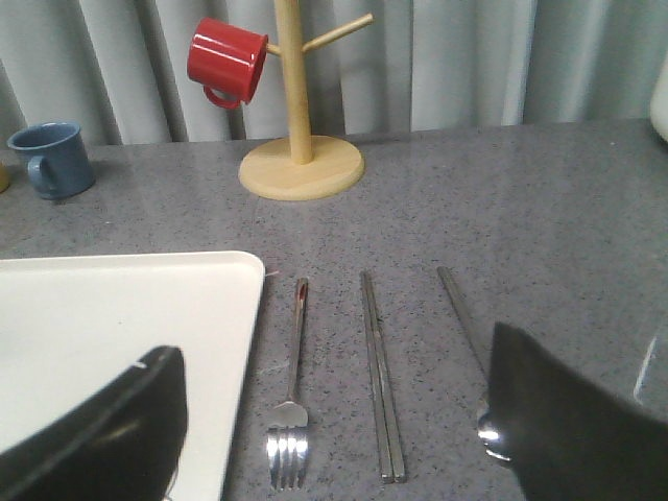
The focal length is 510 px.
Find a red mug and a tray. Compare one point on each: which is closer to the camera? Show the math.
Red mug: at (225, 56), depth ≈ 51.0 cm
Tray: at (79, 317), depth ≈ 41.8 cm
Compare the depths: 41.8 < 51.0
Answer: tray
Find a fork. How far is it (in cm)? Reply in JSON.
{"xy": [288, 418], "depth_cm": 33.2}
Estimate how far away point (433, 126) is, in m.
0.688
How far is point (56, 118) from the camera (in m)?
0.704
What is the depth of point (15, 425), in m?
0.338
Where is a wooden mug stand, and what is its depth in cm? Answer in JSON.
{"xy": [303, 166], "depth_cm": 59.6}
